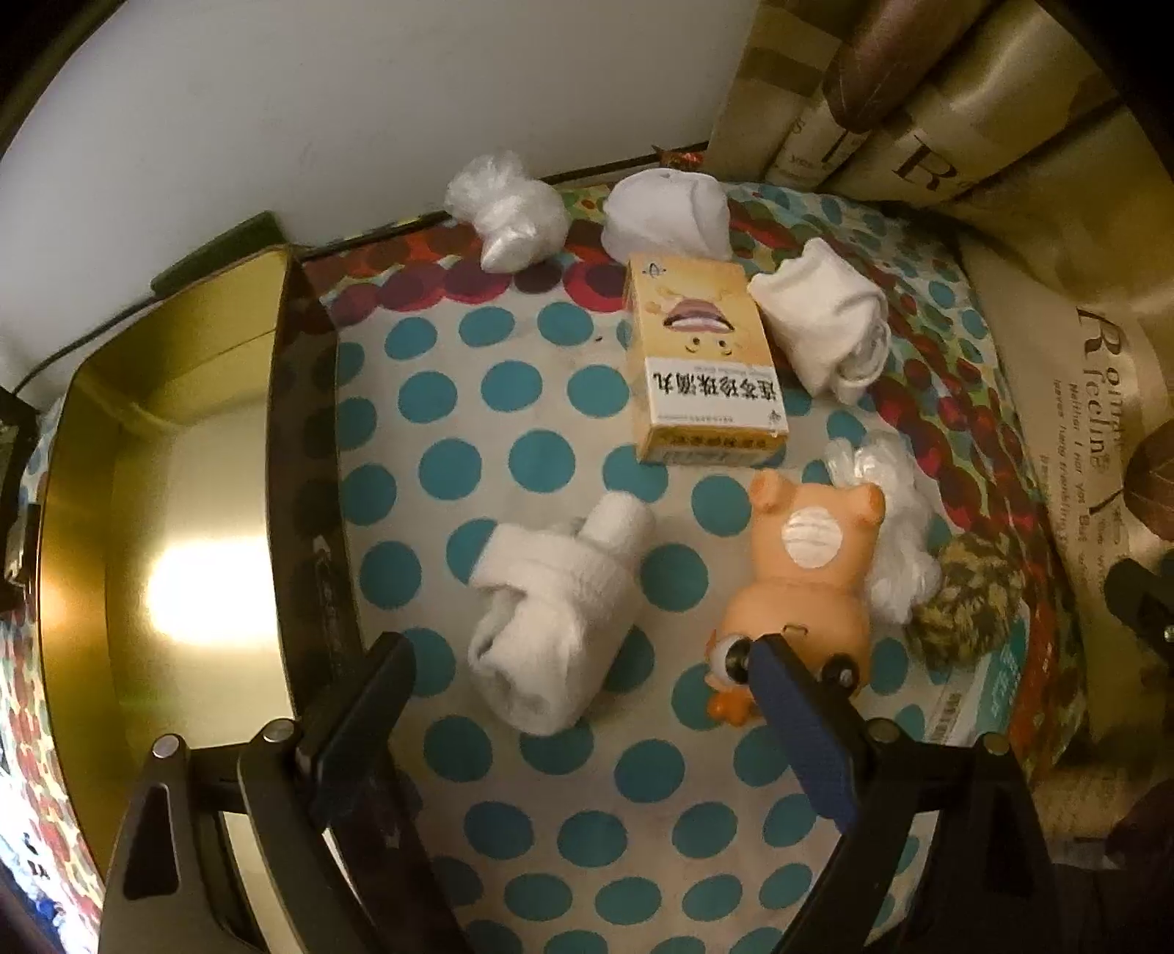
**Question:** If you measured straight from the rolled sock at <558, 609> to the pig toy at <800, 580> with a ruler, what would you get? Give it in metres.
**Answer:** approx. 0.071 m

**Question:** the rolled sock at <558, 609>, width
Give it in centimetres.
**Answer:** approx. 4.2 cm

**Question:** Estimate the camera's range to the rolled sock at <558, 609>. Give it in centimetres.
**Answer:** approx. 11.1 cm

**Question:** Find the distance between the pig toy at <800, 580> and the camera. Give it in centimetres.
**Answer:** approx. 12.0 cm

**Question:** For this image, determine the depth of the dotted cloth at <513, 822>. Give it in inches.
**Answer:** approx. 4.9 in

